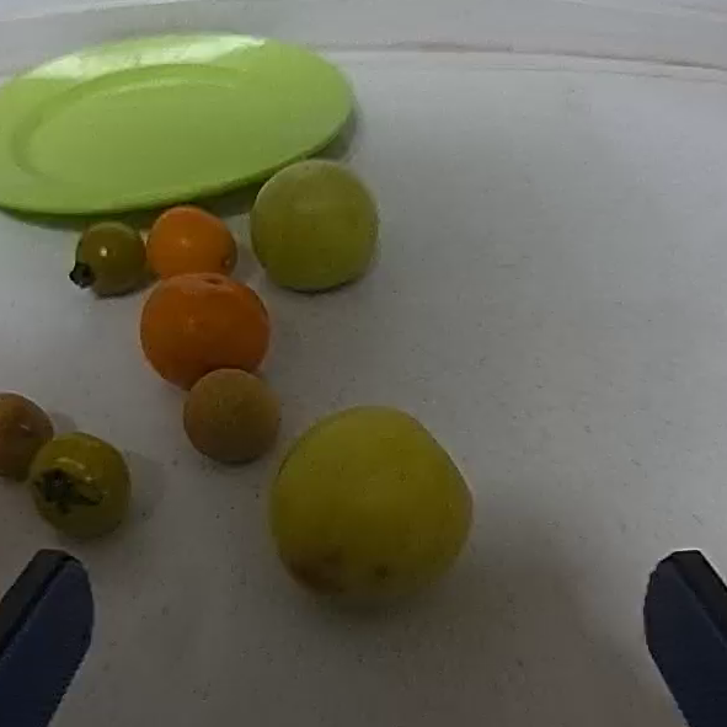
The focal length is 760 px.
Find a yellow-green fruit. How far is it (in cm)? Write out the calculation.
Pixel: (368, 501)
Edges: (283, 562), (446, 454)
Apparent size = √((446 - 283)² + (562 - 454)²) = 196 px
Real size ≈ 4.7 cm
Distance = focal length · real size / apparent size = 760 · 4.7 / 196 = 18.2 cm
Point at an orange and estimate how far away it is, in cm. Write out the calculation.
Pixel: (197, 322)
Edges: (141, 342), (265, 310)
Apparent size = √((265 - 141)² + (342 - 310)²) = 128 px
Real size ≈ 4.1 cm
Distance = focal length · real size / apparent size = 760 · 4.1 / 128 = 24.3 cm
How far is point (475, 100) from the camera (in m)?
0.447
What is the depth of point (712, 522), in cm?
21.6
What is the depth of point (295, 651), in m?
0.183
